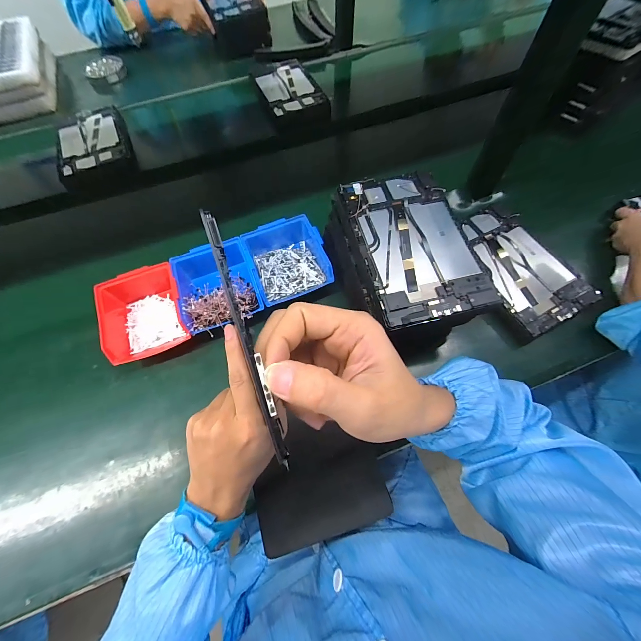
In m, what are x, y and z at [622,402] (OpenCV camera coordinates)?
(0.567, 0.154, 0.531)

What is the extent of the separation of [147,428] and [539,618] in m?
0.47

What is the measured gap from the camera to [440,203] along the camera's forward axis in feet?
1.35

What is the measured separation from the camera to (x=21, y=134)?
0.80 m

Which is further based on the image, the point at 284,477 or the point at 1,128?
the point at 1,128

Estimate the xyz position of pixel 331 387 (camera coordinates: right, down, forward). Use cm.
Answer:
(0.6, 3.4, 14.2)

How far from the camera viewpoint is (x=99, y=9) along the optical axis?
2.662ft

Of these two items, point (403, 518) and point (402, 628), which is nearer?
point (402, 628)

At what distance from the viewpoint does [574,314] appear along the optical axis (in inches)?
17.32

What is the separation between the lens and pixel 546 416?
12.44 inches

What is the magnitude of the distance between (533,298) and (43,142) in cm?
132.3

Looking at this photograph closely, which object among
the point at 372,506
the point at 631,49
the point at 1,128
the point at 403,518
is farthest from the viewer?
the point at 1,128

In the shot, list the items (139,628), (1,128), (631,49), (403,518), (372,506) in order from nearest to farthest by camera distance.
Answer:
(139,628)
(372,506)
(403,518)
(631,49)
(1,128)

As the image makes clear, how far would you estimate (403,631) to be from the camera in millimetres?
233

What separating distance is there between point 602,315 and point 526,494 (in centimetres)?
34.1

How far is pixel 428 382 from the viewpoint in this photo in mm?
248

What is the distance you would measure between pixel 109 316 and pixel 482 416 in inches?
20.31

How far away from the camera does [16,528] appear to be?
37.3 cm

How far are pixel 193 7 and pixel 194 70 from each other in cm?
15.0

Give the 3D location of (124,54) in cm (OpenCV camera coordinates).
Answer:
(-63.2, -85.7, 91.3)

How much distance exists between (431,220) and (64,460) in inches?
24.58

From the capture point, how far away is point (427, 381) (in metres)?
0.25

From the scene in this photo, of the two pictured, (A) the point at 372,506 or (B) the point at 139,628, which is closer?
(B) the point at 139,628
